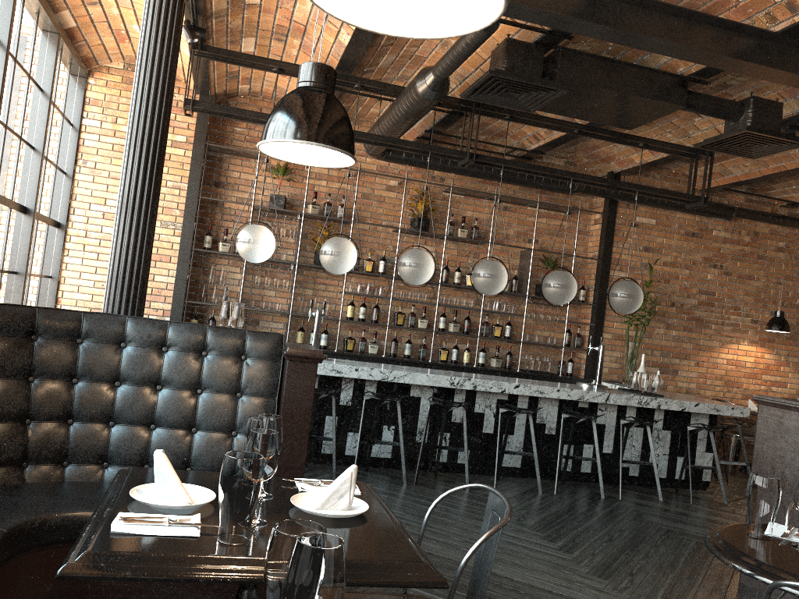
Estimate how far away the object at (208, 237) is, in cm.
770.1
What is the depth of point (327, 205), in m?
7.957
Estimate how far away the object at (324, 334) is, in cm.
800.0
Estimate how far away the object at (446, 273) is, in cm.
835.8
